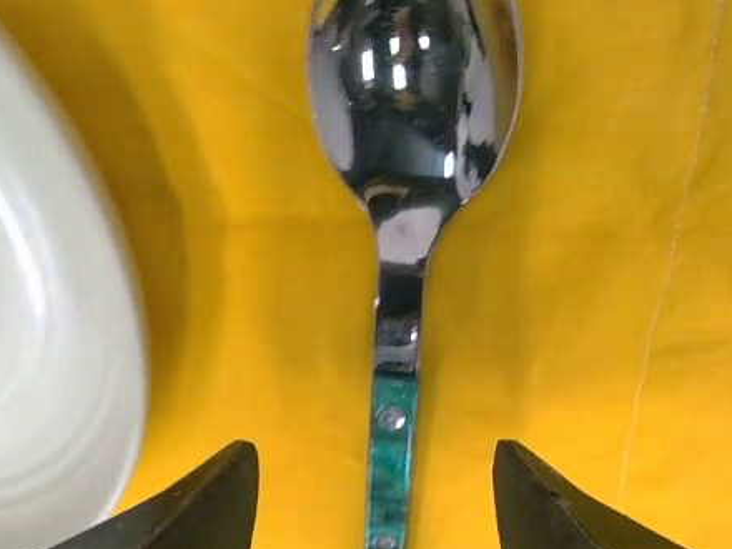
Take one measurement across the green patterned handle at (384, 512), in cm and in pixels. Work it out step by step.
Real size ~ 1.2 cm
Edge pixels: (366, 512), (407, 514)
Size in the image = sqrt((407 - 366)**2 + (514 - 512)**2) = 41 px
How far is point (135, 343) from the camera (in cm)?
14.6
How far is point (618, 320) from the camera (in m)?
0.15
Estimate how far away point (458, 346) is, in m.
0.16
